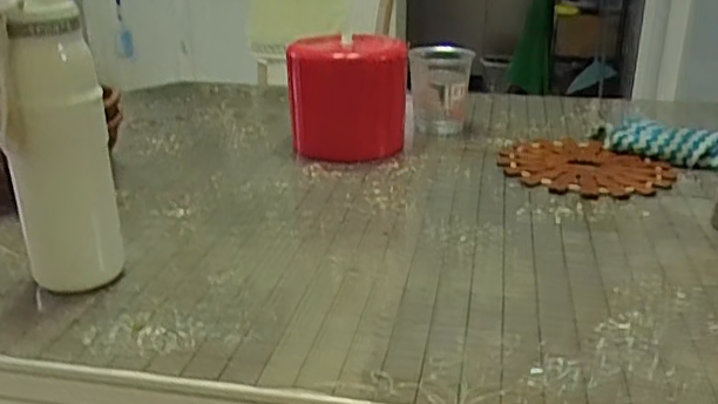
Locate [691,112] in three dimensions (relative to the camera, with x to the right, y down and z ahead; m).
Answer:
(0.523, -0.141, 1.111)

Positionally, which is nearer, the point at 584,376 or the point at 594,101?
the point at 584,376

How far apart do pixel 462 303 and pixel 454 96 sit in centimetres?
46.9

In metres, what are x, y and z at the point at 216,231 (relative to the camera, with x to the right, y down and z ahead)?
(-0.138, 0.029, 0.684)

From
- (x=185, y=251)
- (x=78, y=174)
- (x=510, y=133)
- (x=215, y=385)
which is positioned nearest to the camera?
(x=215, y=385)

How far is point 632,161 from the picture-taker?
84.1 cm

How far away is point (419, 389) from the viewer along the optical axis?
450 millimetres

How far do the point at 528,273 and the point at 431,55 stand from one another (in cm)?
47.1

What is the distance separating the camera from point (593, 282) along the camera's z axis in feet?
1.93

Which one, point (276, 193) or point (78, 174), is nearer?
point (78, 174)

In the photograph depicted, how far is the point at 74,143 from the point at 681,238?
0.53m

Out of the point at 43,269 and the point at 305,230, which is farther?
the point at 305,230

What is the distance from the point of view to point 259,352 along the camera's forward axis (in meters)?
0.49

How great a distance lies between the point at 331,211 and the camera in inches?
28.60

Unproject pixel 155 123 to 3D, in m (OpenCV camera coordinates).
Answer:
(-0.293, -0.112, 1.016)

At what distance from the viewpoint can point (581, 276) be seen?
59.5cm

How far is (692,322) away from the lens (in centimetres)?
52.4

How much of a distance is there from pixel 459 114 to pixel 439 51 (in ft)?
0.31

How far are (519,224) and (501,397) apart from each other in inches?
10.77

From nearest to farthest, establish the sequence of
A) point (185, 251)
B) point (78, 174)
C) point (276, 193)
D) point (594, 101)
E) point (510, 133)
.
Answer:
point (78, 174)
point (185, 251)
point (276, 193)
point (510, 133)
point (594, 101)

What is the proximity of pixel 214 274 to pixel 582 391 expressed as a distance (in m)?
0.31

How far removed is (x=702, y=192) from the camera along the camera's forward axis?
0.78m

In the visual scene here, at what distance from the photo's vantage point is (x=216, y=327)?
52.3 cm
